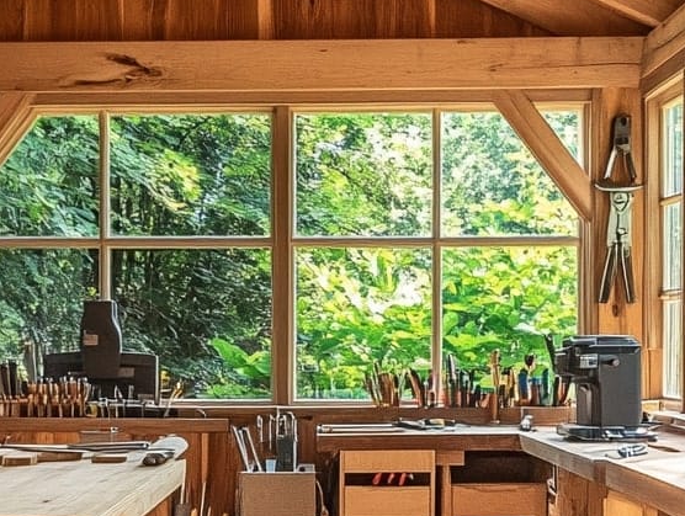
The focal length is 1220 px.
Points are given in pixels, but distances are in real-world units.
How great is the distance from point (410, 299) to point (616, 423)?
1.83 m

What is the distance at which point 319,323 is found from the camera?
6549mm

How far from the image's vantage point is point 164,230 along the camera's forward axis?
6567mm

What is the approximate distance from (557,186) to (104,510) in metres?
4.02

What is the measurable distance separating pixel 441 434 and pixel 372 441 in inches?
13.7

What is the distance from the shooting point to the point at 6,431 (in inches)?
245

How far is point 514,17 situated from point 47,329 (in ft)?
9.83

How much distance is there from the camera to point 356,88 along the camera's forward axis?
6537mm

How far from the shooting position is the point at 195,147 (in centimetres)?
665

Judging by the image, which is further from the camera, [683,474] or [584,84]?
[584,84]

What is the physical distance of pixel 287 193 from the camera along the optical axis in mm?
6565

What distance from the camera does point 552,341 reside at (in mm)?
6284

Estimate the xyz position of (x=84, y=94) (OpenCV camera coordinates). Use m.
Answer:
(-1.38, -0.87, 6.54)

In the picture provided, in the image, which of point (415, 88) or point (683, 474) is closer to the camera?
point (683, 474)

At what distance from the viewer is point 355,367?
257 inches

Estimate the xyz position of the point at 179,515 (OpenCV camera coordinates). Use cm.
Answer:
(-84, 132, 614)

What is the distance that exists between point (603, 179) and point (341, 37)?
1564 mm

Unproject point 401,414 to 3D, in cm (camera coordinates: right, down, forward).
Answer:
(31, 82, 638)

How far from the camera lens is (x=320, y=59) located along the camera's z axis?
650 centimetres

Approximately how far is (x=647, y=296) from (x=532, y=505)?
1.29 meters

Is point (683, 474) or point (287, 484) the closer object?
point (683, 474)
